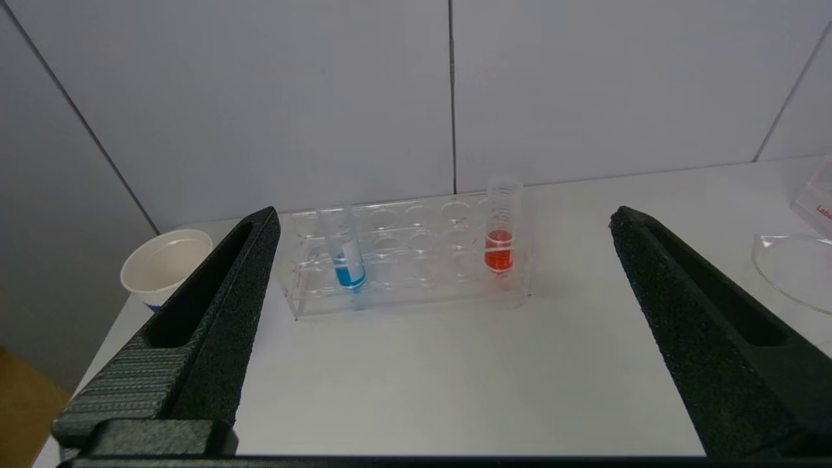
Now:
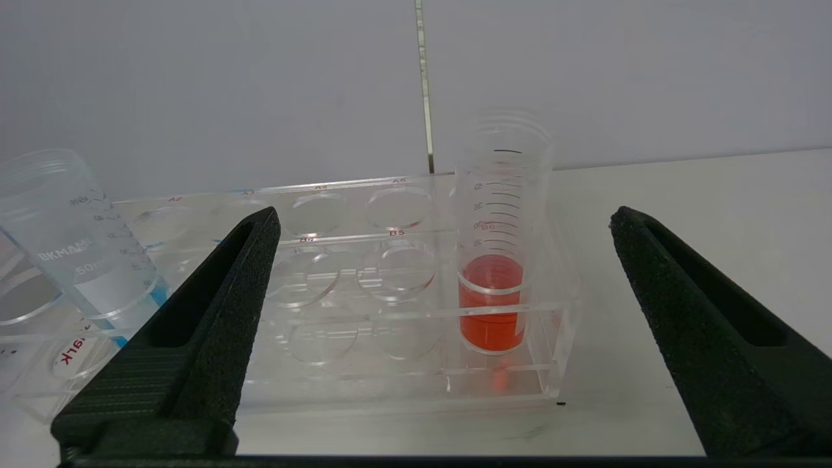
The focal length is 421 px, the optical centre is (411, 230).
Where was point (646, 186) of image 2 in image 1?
[579, 193]
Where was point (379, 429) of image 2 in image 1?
[449, 312]
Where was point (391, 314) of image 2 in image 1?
[447, 263]
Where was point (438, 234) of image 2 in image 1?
[464, 223]
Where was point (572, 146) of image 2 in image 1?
[537, 171]
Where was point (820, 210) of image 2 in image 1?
[668, 204]
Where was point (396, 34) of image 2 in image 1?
[441, 117]
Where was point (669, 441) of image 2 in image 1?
[577, 308]
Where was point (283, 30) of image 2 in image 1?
[381, 116]
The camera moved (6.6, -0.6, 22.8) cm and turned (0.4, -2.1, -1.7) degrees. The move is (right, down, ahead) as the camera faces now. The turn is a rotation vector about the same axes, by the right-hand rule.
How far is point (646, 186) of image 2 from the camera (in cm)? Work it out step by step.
Same point in image 1: (579, 193)
Lens distortion: small
With the camera's turn undone = (579, 193) rotated by (-0.4, 2.1, 1.7) degrees = (598, 201)
Parallax in x = 598 - 646 = -48 px
Pixels from centre = 598 - 411 = 187 px
Depth = (focal length * move right - pixels from centre * move ahead) / parallax = (421 * 6.6 - 187 * 22.8) / (-48) = (2778.6 - 4263.6) / (-48) = -1485 / (-48) = 30.9 cm
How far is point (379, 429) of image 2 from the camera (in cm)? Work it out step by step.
Same point in image 1: (449, 312)
Lens distortion: small
With the camera's turn undone = (449, 312) rotated by (-0.4, 2.1, 1.7) degrees = (462, 317)
Parallax in y = 317 - 429 = -112 px
Pixels from centre = 317 - 230 = 87 px
Depth = (focal length * move down - pixels from centre * move ahead) / parallax = (421 * (-0.6) - 87 * 22.8) / (-112) = (-252.6 - 1983.6) / (-112) = -2236.2 / (-112) = 20.0 cm
